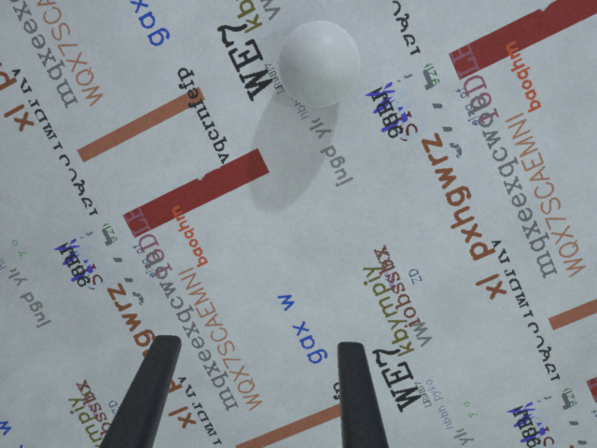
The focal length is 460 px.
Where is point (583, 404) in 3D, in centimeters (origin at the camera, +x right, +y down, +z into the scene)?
(16.4, 10.4, 26.3)

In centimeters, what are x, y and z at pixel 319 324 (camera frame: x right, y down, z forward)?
(1.2, 5.8, 26.5)

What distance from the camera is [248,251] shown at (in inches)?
10.27

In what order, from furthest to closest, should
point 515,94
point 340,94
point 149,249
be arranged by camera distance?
point 149,249 > point 515,94 > point 340,94

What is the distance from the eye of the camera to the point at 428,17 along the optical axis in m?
0.235

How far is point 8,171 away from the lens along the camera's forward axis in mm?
262

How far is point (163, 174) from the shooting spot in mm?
257

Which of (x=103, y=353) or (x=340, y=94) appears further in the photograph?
(x=103, y=353)

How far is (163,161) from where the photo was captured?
0.839ft

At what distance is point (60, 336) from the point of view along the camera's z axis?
277 millimetres

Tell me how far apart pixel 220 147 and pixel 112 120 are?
6.2cm

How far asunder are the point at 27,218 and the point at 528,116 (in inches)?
11.20

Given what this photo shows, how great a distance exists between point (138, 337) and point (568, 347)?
248 millimetres

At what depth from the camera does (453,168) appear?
247mm

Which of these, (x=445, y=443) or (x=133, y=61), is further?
(x=445, y=443)

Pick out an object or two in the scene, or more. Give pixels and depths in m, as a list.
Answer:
- ball (318, 63): 0.204 m

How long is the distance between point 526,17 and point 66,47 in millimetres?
243

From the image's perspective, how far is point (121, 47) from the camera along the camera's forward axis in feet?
0.812
